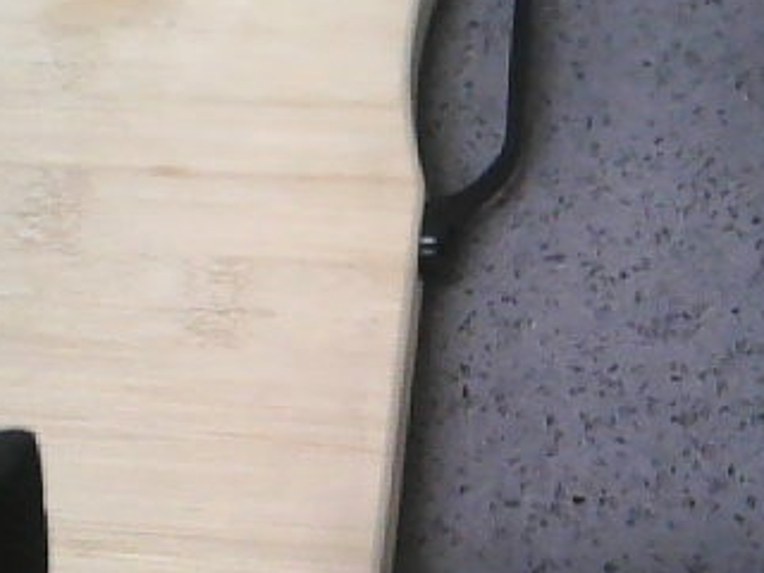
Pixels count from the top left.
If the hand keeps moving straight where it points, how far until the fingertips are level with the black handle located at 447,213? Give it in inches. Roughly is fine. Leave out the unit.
6

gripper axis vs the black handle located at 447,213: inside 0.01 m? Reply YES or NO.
NO

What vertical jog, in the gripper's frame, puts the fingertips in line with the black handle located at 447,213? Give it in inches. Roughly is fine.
down 1

